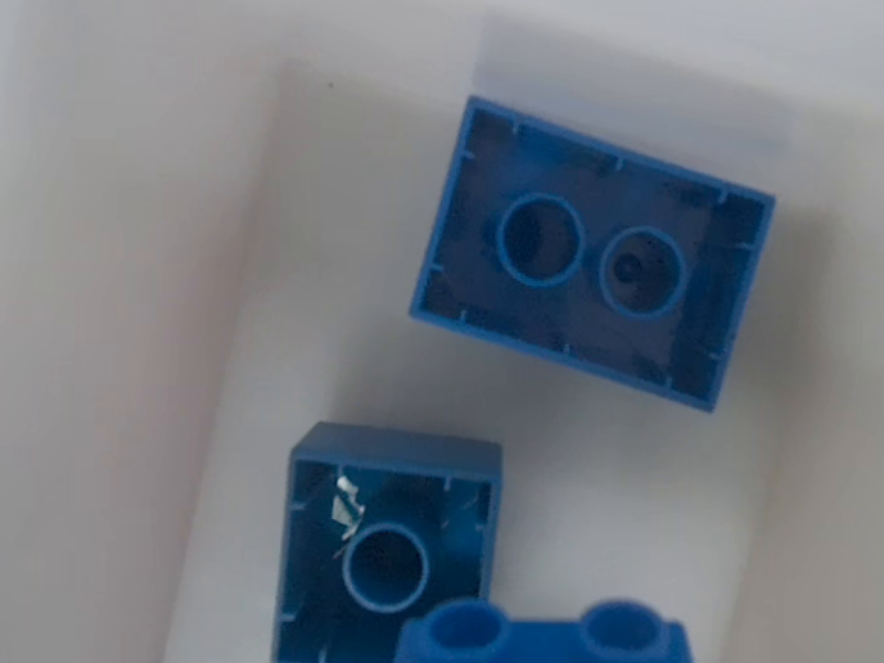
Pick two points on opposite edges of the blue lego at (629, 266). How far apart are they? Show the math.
Physical span ≈ 4.8 cm
Edge pixels: (440, 205), (744, 303)
Span in pixels = √((744 - 440)² + (303 - 205)²) = 319 px
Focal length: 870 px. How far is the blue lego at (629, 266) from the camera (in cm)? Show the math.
Depth = focal length · physical span / span in pixels = 870 · 4.8 / 319 = 13.1 cm
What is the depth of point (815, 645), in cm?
12.3
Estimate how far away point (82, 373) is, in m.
0.098
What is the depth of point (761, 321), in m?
0.153
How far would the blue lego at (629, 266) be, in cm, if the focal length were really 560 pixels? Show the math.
Depth = focal length · physical span / span in pixels = 560 · 4.8 / 319 = 8.4 cm
